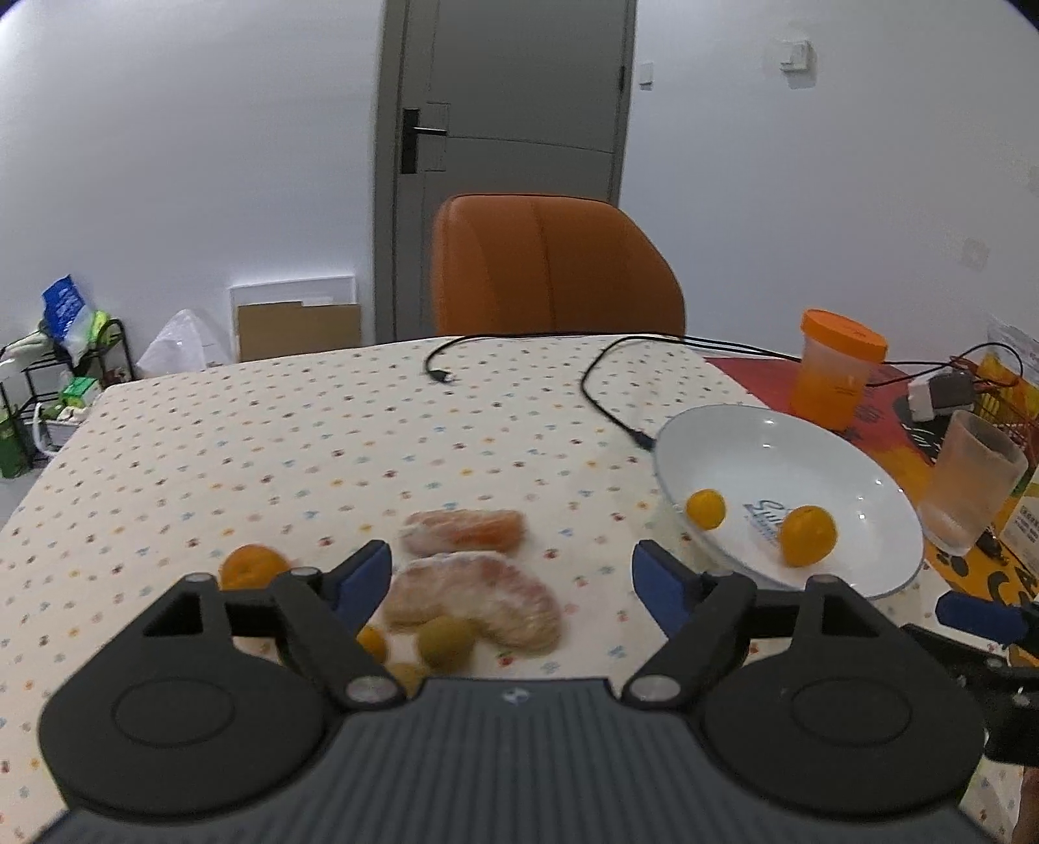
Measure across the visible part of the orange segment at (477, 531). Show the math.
Actual span ≈ 7.2 cm
Opposite edges: (400, 535), (527, 529)
Apparent span = √((527 - 400)² + (535 - 529)²) = 127 px
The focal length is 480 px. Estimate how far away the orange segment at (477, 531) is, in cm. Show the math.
Depth = focal length · actual span / apparent span = 480 · 7.2 / 127 = 27.2 cm
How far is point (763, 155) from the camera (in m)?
0.937
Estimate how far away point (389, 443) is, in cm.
35.1
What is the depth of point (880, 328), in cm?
73.2
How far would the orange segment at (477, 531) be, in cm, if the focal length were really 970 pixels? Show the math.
Depth = focal length · actual span / apparent span = 970 · 7.2 / 127 = 55.0 cm
